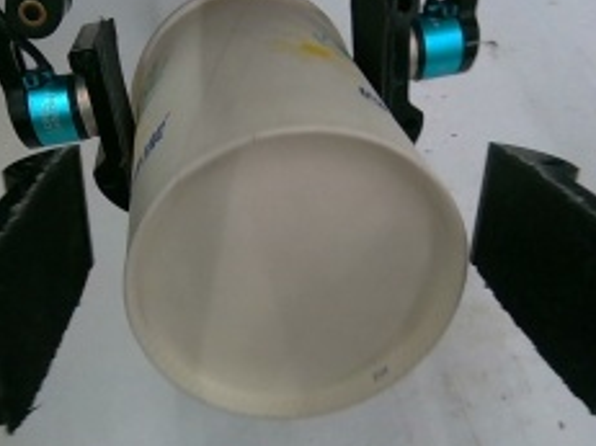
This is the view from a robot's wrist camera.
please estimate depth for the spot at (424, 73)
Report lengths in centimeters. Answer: 13.6
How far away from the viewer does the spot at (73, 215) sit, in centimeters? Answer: 9.4
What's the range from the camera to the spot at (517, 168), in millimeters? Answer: 93
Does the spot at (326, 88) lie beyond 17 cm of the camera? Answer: no
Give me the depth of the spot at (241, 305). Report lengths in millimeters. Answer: 83
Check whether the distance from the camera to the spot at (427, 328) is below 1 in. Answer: no
